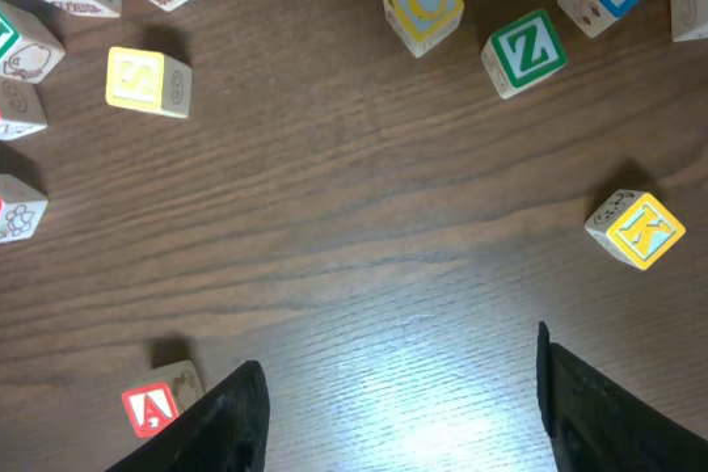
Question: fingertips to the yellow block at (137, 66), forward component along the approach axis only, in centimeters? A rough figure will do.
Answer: 16 centimeters

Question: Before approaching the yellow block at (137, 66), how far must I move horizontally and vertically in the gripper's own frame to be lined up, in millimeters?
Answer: left: 132 millimeters, up: 60 millimeters

